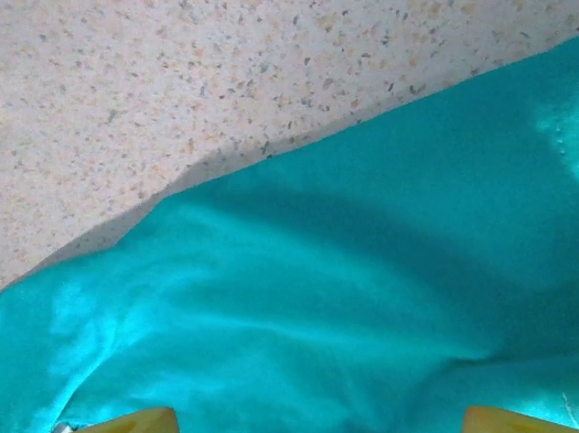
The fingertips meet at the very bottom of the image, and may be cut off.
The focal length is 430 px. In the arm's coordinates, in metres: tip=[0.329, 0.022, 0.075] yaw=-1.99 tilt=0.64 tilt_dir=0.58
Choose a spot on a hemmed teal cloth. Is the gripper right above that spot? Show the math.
Hemmed teal cloth: at (454, 253)
Where the gripper would land: (407, 357)
Offset right in the picture ≈ 0.012 m
Offset up in the picture ≈ 0.034 m
Picture right, in the arm's axes = (cos(yaw), sin(yaw)) = (cos(-1.99), sin(-1.99)) = (-0.407, -0.913)
Picture up, in the arm's axes = (-sin(yaw), cos(yaw)) = (0.913, -0.407)
Move = offset right × picture right + offset up × picture up = 0.012 × (-0.407, -0.913) + 0.034 × (0.913, -0.407) = (0.026, -0.025) m
Goal = tip + move = (0.329, 0.022) + (0.026, -0.025) = (0.355, -0.003) m
Distance to move = √(0.026² + (-0.025)²) = 0.036 m
Lined up (within 0.02 m)? 0.036 ≥ 0.02, so no
